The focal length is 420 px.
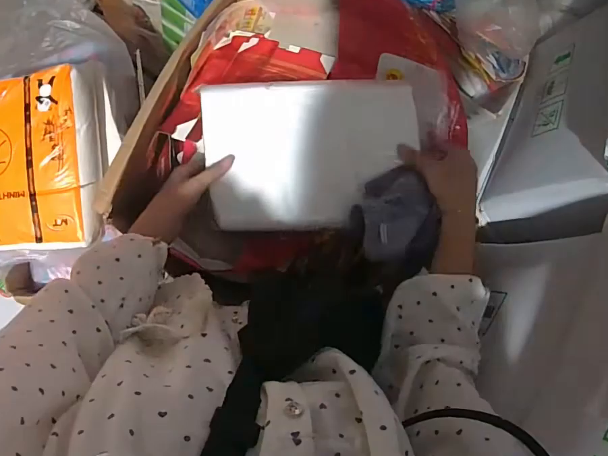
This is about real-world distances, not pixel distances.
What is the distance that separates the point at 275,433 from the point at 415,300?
0.24 m

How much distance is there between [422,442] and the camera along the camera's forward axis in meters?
0.30

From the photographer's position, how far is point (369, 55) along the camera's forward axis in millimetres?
578

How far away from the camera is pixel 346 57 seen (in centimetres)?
58.6

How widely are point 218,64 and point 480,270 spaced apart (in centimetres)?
50.5

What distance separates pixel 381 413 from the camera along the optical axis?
9.66 inches

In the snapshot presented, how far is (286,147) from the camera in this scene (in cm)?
52.1

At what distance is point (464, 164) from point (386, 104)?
0.13 meters

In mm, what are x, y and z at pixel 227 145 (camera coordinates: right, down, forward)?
(-95, -106, 517)

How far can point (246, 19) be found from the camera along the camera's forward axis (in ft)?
2.15

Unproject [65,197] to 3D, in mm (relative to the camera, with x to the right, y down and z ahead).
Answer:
(-357, -50, 553)

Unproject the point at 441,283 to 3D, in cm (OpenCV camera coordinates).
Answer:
(14.5, 5.3, 41.0)

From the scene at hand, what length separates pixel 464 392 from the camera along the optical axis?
30.9cm

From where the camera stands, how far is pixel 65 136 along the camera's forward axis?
538 mm

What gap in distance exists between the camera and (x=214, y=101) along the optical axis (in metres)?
0.52
